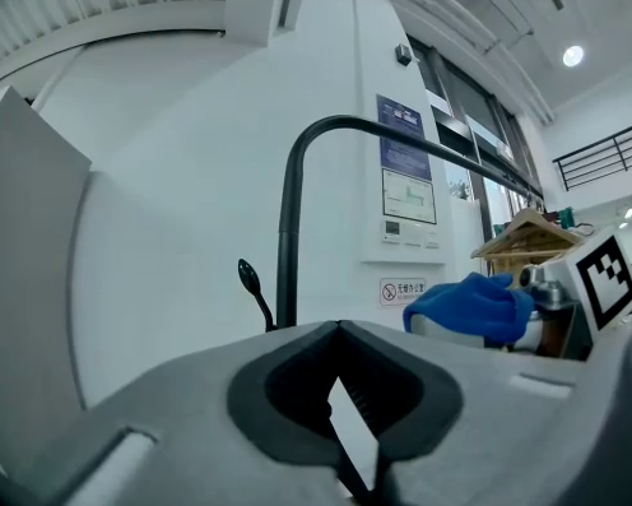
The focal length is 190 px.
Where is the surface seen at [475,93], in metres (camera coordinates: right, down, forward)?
(2.629, -2.637, 1.902)

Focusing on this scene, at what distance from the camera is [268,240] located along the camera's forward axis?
62.5 centimetres

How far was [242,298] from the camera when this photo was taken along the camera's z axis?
23.43 inches

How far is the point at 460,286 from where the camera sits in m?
0.126

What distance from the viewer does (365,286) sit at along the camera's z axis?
69.3 centimetres

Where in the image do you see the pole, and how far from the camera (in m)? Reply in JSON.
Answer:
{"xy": [289, 226], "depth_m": 0.224}

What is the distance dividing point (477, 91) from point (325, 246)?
4.117 meters

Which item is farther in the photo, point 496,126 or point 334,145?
point 496,126

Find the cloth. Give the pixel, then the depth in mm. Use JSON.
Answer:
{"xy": [473, 305], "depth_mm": 111}

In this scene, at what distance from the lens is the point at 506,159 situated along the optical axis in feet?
4.894

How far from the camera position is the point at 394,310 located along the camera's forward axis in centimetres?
71.7

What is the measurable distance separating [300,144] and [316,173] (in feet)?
1.513

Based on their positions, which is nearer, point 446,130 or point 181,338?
point 181,338

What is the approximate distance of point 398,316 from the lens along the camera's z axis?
2.360 feet

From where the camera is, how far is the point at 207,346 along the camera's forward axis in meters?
0.556

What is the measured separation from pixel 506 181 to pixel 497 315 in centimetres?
55.5

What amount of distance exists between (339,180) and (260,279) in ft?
1.501

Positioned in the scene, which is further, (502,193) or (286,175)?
(502,193)

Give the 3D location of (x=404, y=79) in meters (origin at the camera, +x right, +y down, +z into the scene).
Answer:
(0.526, -1.072, 0.832)
